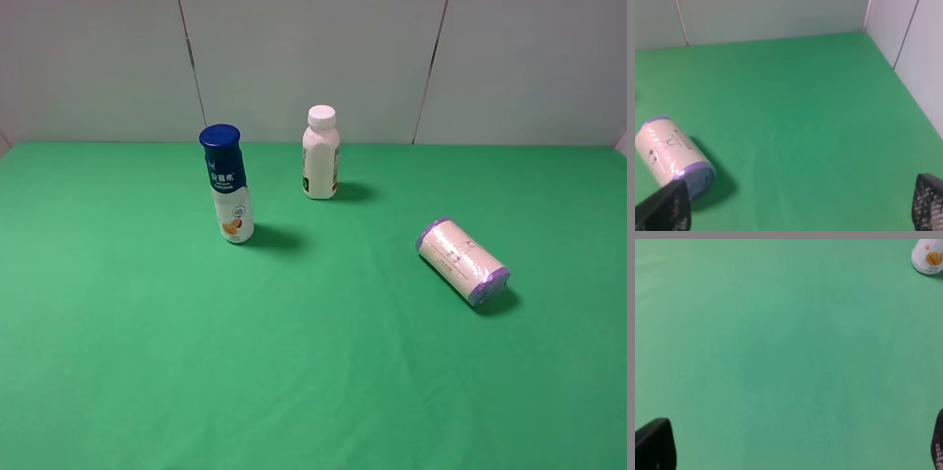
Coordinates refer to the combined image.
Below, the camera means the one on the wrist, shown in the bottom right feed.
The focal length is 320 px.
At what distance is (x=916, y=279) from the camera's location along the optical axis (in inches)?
18.08

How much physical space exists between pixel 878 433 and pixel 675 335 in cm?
26.5

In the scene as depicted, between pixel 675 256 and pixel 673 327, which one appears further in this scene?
pixel 675 256

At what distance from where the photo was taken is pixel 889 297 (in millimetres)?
441

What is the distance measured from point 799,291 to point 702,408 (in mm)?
202

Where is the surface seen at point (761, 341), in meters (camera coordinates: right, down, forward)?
(-0.034, -0.017, 0.397)

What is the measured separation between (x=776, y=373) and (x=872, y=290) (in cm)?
18.5

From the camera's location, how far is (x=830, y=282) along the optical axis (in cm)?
44.8

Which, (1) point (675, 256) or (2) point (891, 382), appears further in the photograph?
(1) point (675, 256)

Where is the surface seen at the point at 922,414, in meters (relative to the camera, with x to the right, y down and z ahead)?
(0.152, 0.068, 0.365)

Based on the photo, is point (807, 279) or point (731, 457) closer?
point (731, 457)

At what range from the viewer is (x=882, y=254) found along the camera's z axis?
47.8 centimetres

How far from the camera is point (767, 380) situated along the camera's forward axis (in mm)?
373

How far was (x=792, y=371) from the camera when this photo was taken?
38.0 cm

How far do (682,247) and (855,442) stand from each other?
1.165 feet

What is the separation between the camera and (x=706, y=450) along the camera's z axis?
333mm

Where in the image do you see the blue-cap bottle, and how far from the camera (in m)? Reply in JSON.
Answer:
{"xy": [932, 254], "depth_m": 0.424}

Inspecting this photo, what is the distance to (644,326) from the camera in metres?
0.398
